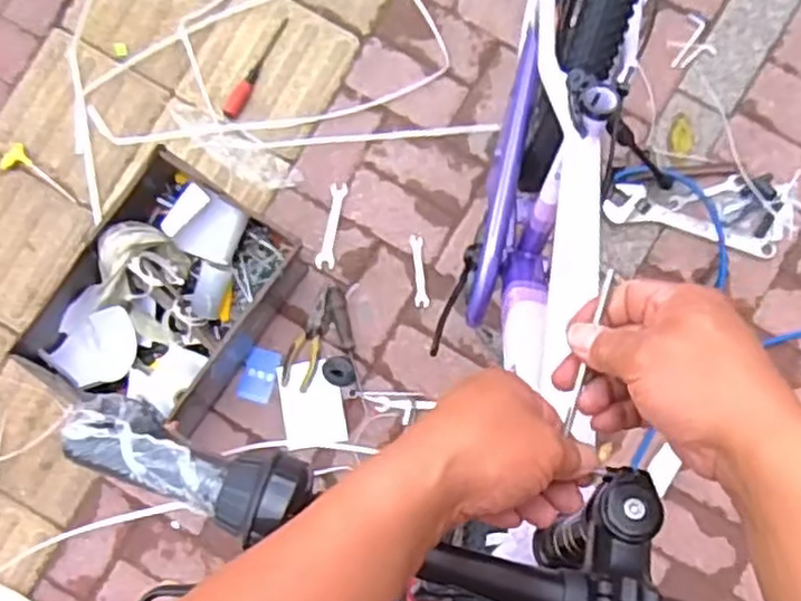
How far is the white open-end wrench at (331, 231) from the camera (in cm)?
133.7
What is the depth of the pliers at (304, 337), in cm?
132.5
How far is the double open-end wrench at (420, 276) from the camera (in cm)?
132.6
